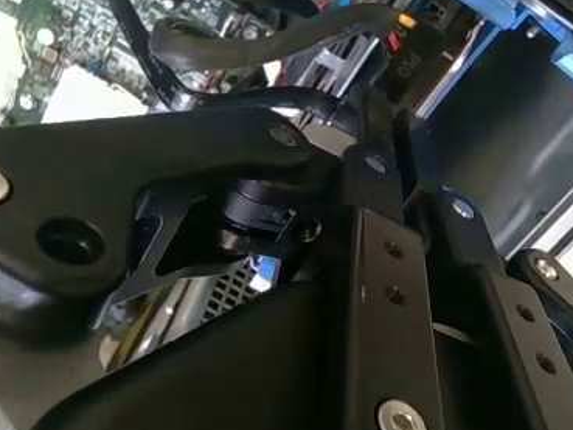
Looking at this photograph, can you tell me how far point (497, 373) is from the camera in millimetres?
84

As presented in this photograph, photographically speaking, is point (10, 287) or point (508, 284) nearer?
point (10, 287)

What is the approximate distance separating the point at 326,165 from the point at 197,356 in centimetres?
5.3

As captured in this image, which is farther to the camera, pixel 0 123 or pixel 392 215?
pixel 0 123

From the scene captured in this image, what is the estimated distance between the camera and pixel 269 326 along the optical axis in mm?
83

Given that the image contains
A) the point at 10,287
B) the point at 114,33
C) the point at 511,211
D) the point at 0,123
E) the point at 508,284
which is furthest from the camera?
the point at 0,123

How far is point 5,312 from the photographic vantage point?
7.3 cm

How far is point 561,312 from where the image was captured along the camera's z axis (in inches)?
4.18

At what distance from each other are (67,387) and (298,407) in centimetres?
2.6

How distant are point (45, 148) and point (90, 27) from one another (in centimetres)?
24.7

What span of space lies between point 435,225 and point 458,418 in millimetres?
44

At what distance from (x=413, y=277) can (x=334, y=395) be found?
0.026 m

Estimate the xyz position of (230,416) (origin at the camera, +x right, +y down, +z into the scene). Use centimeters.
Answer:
(-0.6, 2.2, 7.0)

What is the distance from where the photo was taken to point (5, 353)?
0.073m

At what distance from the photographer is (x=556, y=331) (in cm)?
10.7

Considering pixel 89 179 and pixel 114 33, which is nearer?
pixel 89 179

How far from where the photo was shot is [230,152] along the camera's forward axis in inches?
4.02

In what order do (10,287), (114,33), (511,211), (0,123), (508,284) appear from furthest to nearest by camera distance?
(0,123) → (114,33) → (511,211) → (508,284) → (10,287)

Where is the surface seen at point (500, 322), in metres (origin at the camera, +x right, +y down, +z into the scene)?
(0.031, 0.016, 0.088)

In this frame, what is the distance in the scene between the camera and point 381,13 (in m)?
0.147

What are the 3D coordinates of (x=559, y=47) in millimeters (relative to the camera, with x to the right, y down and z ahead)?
(71, -43, 149)

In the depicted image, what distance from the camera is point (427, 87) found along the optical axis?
0.167 meters
